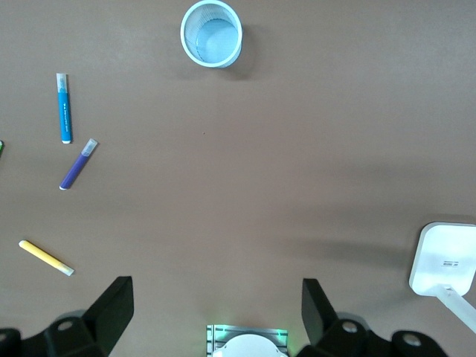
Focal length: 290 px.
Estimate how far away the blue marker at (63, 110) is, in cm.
54.7
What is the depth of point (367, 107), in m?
0.526
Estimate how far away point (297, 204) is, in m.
0.590
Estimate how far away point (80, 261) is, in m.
0.665
